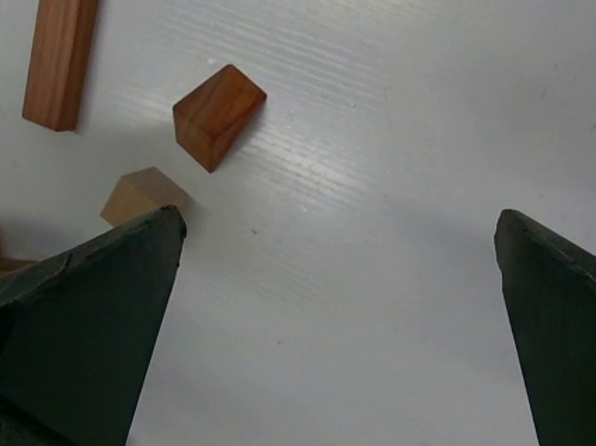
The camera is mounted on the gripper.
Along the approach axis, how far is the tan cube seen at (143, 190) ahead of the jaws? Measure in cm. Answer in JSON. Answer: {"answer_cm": 9.7}
